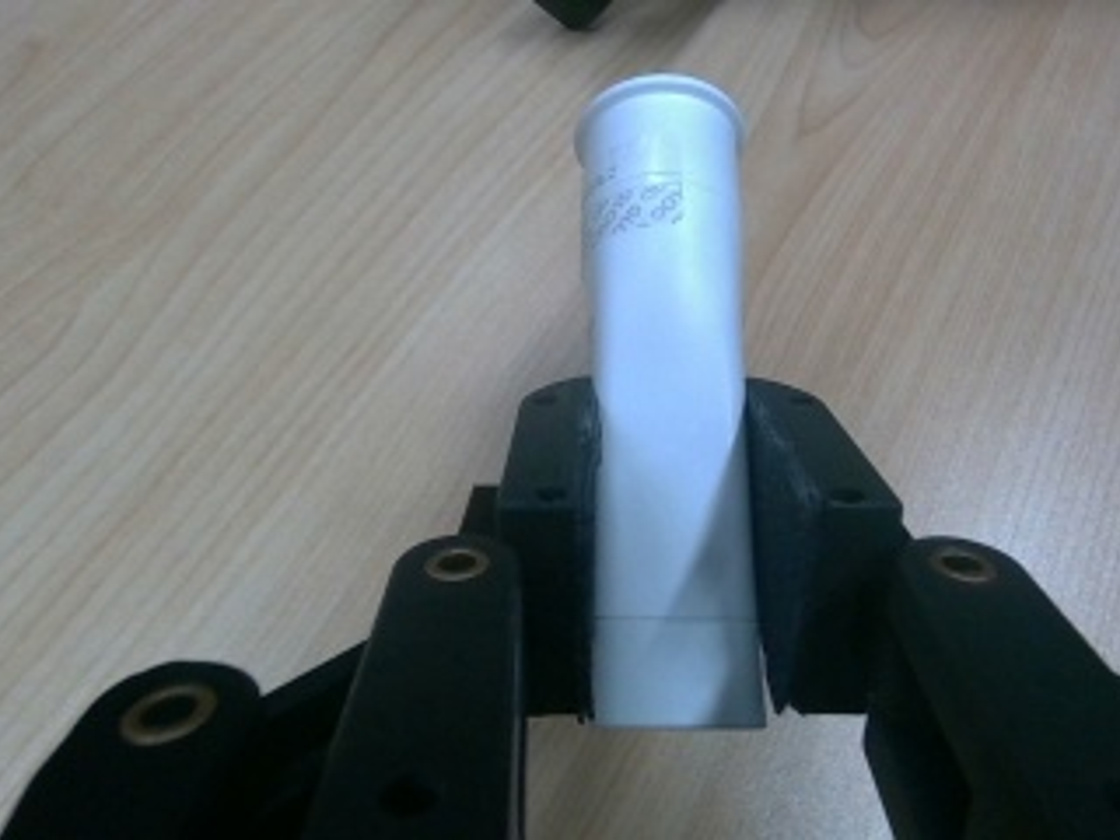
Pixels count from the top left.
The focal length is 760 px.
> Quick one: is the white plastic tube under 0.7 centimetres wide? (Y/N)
N
